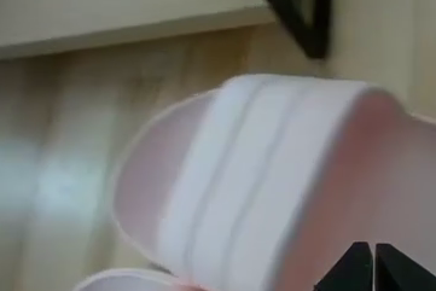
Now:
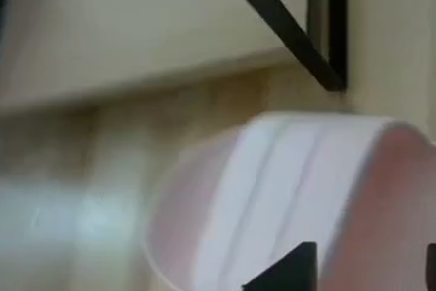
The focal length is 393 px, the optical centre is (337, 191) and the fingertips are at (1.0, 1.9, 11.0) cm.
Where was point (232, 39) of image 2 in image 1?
out of view
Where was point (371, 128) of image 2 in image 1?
[347, 93]
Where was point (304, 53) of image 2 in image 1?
[287, 14]
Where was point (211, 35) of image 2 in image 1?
out of view
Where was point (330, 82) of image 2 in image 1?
[312, 47]
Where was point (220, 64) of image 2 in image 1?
[198, 21]
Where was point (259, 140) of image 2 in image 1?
[232, 102]
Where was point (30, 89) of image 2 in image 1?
out of view
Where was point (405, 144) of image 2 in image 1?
[381, 111]
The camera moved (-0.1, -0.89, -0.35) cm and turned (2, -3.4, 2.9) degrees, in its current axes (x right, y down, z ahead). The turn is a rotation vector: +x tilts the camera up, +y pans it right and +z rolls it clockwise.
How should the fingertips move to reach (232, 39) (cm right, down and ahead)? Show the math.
In image 1: out of view, so can't triangulate
Estimated depth ~ 20.0 cm
Right of the camera = (x - centre x) * depth / focal length = (232 - 337) * 20.0 / 393 = -5.3 cm
Down from the camera = (y - centre y) * depth / focal length = (39 - 191) * 20.0 / 393 = -7.7 cm
From the fingertips = (right, down, depth) - fingertips = (-5.3, -7.7, 20.0) - (1.0, 1.9, 11.0) = (-6.3, -9.6, 9.0) cm
Would the fingertips close on that exact spot? no
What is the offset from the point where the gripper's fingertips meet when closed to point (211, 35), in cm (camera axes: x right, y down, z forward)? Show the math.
In image 1: out of view, so can't triangulate
Estimated depth ~ 20.6 cm
Right of the camera = (x - centre x) * depth / focal length = (211 - 337) * 20.6 / 393 = -6.6 cm
Down from the camera = (y - centre y) * depth / focal length = (35 - 191) * 20.6 / 393 = -8.2 cm
From the fingertips = (right, down, depth) - fingertips = (-6.6, -8.2, 20.6) - (1.0, 1.9, 11.0) = (-7.6, -10.1, 9.6) cm
Would the fingertips close on that exact spot? no
